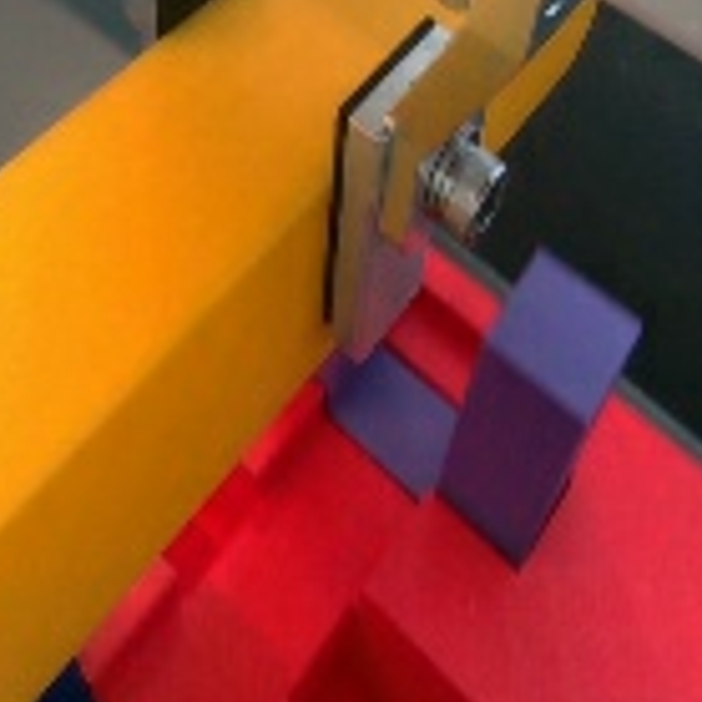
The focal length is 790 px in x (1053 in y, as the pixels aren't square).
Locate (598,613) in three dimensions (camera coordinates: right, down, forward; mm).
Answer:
(70, 57, 236)

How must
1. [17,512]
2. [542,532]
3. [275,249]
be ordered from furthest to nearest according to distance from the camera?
1. [542,532]
2. [275,249]
3. [17,512]

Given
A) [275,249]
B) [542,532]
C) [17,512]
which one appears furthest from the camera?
[542,532]

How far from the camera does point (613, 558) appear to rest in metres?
0.24

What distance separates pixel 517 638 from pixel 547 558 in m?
0.02

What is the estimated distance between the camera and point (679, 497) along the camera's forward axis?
259mm

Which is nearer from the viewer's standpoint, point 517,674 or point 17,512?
point 17,512

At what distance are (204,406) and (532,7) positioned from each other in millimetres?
58

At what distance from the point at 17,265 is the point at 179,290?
2.2 centimetres

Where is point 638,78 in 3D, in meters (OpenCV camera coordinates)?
(0.099, -0.071, 0.292)

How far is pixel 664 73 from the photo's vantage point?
0.942 ft

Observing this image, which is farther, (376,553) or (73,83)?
(73,83)

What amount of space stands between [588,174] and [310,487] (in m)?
0.15

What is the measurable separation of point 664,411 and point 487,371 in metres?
0.16

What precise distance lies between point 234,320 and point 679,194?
9.28 inches

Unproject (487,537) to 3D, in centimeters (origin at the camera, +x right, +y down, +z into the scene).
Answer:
(4.0, 4.2, 24.1)

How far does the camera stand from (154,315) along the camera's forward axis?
3.96 inches

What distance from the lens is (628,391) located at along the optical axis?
346mm

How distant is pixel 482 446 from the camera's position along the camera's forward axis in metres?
0.23

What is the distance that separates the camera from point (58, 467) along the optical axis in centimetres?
8.8

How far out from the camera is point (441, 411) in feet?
0.90

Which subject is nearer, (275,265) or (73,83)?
(275,265)

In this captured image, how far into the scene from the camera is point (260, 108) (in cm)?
12.1
